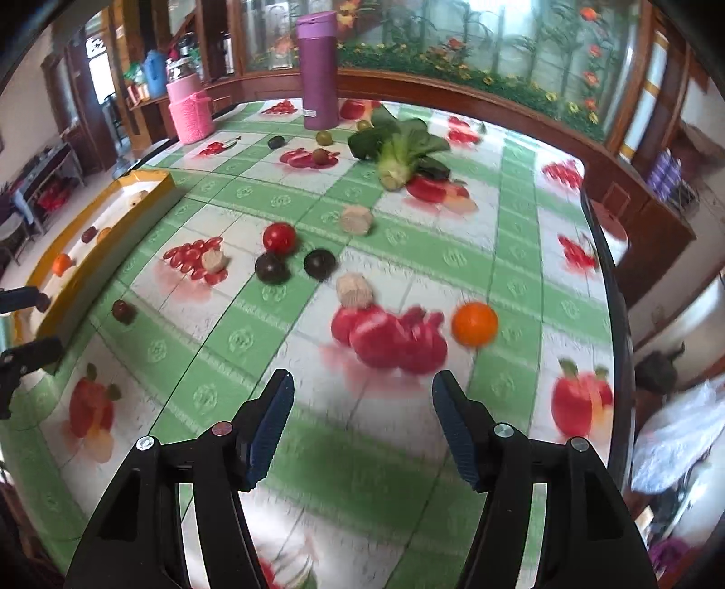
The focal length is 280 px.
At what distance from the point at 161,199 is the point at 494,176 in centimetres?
45.6

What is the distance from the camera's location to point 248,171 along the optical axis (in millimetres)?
328

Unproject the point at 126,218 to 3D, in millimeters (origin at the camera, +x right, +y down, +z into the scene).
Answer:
(-263, -95, 221)

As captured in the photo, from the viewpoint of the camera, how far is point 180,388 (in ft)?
0.559

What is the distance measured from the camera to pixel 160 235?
261mm

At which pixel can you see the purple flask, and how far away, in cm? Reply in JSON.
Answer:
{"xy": [320, 73], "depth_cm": 32.3}

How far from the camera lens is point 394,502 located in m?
0.137

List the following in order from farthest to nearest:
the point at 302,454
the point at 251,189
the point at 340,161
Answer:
the point at 340,161 > the point at 251,189 > the point at 302,454

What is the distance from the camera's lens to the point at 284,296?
0.714ft

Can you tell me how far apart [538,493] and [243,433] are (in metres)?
0.196

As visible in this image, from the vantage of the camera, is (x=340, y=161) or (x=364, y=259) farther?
(x=340, y=161)

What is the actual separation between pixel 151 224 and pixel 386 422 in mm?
341

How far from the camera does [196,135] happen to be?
0.403 m

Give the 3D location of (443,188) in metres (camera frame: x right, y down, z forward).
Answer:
(0.103, -0.142, 0.314)

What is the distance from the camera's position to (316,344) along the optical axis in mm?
197

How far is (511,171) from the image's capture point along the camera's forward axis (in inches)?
14.09

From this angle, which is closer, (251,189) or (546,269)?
(546,269)

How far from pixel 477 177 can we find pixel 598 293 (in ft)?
0.734
